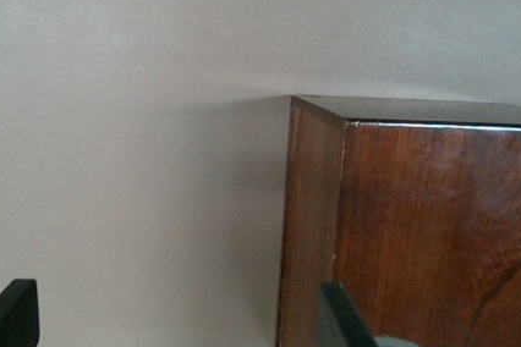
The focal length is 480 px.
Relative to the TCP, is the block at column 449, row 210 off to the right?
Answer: yep
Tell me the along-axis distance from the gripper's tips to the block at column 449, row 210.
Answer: about 220 mm
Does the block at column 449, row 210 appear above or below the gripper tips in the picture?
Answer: above
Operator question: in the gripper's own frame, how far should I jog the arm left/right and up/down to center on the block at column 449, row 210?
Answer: 208 mm right, 25 mm down
